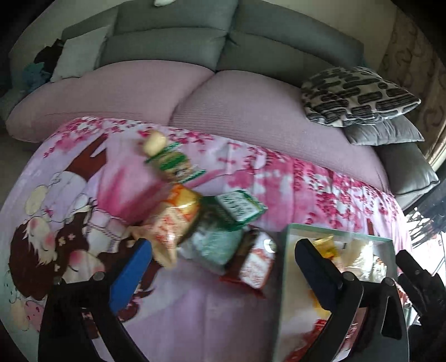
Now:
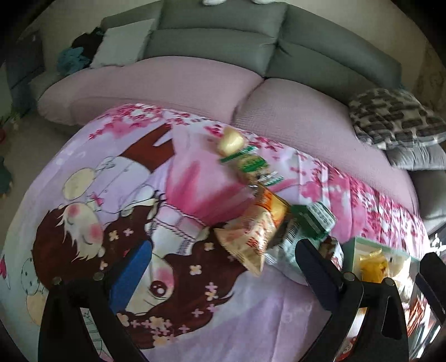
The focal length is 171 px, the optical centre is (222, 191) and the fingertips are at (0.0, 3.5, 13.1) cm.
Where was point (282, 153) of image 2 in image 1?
[210, 145]
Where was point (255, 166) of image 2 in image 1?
[174, 163]
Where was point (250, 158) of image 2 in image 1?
[170, 155]
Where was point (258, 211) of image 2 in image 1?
[161, 207]
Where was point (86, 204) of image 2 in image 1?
[41, 217]
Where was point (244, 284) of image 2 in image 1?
[164, 277]
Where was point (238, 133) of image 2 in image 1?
[160, 132]
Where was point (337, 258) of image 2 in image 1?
[262, 249]
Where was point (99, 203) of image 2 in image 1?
[50, 214]
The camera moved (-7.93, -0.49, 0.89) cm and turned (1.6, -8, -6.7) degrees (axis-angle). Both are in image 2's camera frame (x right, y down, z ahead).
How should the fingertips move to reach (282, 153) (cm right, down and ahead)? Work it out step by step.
Match in image 1: (210, 145)
Lens distortion: too large to triangulate
Estimated depth ≈ 30.0 cm
Right of the camera ≈ 11.2 cm
Down from the camera ≈ -7.1 cm
Offset = (right, down, depth) - fingertips = (11.2, -7.1, 30.0) - (0.0, 3.5, 13.1) = (11.2, -10.6, 16.9) cm
Between the fingers? no
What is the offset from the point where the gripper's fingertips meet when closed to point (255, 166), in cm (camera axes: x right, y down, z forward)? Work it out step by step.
Match in image 1: (174, 163)
Lens distortion: small
With the camera's turn undone = (174, 163) rotated by (-1.6, 8, 6.7) degrees = (202, 165)
Shift in x = 202 - 255 = -53 px
Pixels from centre = 202 - 222 = -20 px
Depth = (focal length * move right - pixels from centre * move ahead) / shift = (171 * (-7.93) - (-20) * 0.89) / (-53) = (-1356.03 - (-17.8)) / (-53) = -1338.23 / (-53) = 25.2 cm
Right of the camera = (x - centre x) * depth / focal length = (255 - 222) * 25.2 / 171 = 4.9 cm
Down from the camera = (y - centre y) * depth / focal length = (166 - 191) * 25.2 / 171 = -3.7 cm
Offset = (right, down, depth) - fingertips = (4.9, -3.7, 25.2) - (0.0, 3.5, 13.1) = (4.9, -7.2, 12.1) cm
Between the fingers? no
